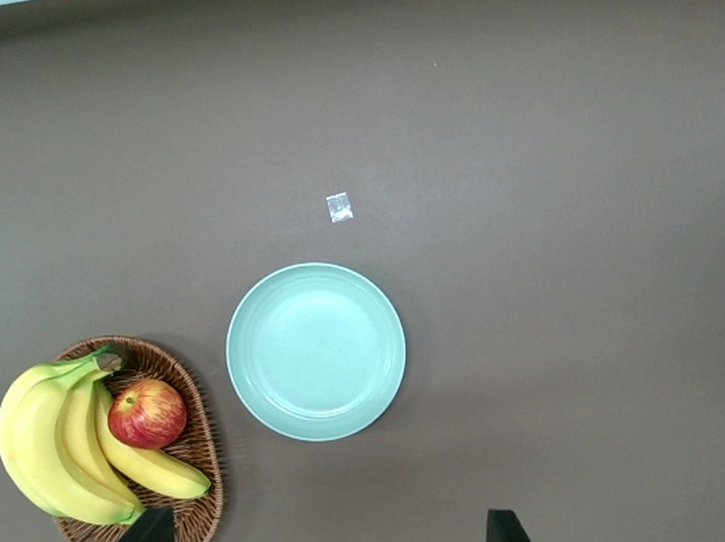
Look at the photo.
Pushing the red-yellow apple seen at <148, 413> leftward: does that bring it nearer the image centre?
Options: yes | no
no
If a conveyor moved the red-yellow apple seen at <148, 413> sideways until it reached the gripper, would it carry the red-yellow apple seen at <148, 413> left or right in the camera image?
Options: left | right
right
